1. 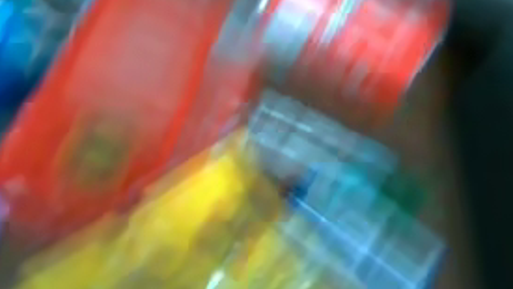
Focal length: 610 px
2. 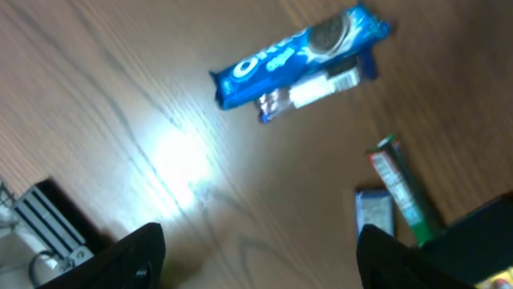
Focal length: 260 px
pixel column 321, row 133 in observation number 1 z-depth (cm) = 37
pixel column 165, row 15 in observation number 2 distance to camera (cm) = 31
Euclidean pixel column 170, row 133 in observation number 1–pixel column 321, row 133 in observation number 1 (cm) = 12
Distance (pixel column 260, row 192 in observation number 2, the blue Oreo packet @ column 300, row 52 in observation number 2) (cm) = 18
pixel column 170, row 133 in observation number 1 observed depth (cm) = 27
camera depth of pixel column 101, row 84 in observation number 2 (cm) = 33
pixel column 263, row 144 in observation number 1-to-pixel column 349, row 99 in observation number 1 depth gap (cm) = 6
